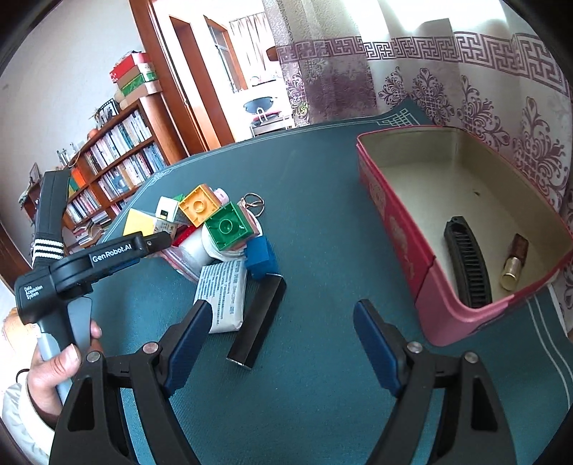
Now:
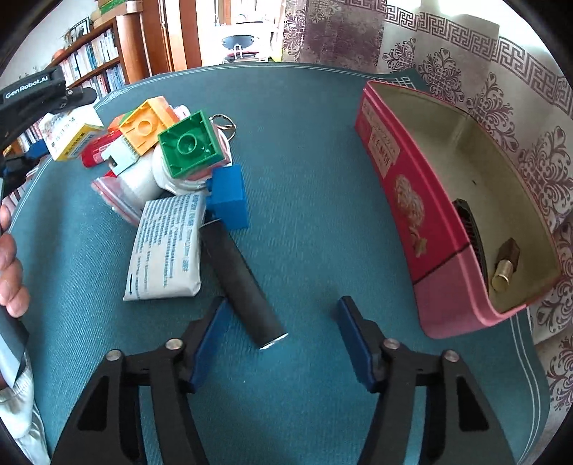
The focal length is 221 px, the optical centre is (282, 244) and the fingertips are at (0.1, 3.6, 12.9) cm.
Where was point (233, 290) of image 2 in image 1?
[268, 324]
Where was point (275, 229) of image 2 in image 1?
[299, 277]
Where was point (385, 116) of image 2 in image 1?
[371, 166]
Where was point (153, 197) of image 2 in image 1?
[207, 263]
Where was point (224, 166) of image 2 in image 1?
[256, 236]
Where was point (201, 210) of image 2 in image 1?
[243, 271]
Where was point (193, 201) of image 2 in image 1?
[236, 266]
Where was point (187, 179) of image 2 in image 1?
[230, 250]
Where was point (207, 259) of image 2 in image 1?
[249, 306]
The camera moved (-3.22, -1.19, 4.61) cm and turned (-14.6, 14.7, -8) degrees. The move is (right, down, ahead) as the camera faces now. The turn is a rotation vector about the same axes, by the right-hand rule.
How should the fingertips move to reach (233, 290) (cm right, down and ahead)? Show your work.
In image 1: (268, 324)
Lens distortion: too large to triangulate
Depth ≈ 11.8 cm
Right of the camera = (x − centre x) × depth ÷ focal length = (233 − 282) × 11.8 ÷ 221 = -2.6 cm
Down from the camera = (y − centre y) × depth ÷ focal length = (290 − 244) × 11.8 ÷ 221 = 2.5 cm
From the fingertips = (right, down, depth) − fingertips = (-2.6, 2.5, 11.8) − (0.1, 3.6, 12.9) = (-2.7, -1.1, -1.1) cm
Would closing now pinch that exact spot? maybe
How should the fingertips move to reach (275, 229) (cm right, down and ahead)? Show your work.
In image 1: (299, 277)
Lens distortion: small
Without the rotation = (299, 277) rotated by (14.6, -14.7, 8) degrees = (241, 218)
Parallax in x = 241 − 275 = -34 px
Pixels from centre = 241 − 282 = -41 px
Depth = (focal length × move right − pixels from centre × move ahead) ÷ parallax = (221 × (-3.22) − (-41) × 4.61) ÷ (-34) = (-711.62 − (-189.01)) ÷ (-34) = -522.61 ÷ (-34) = 15.4 cm
Right of the camera = (x − centre x) × depth ÷ focal length = (275 − 282) × 15.4 ÷ 221 = -0.5 cm
Down from the camera = (y − centre y) × depth ÷ focal length = (229 − 244) × 15.4 ÷ 221 = -1.0 cm
From the fingertips = (right, down, depth) − fingertips = (-0.5, -1.0, 15.4) − (0.1, 3.6, 12.9) = (-0.6, -4.6, 2.5) cm
Would closing now pinch that exact spot? no
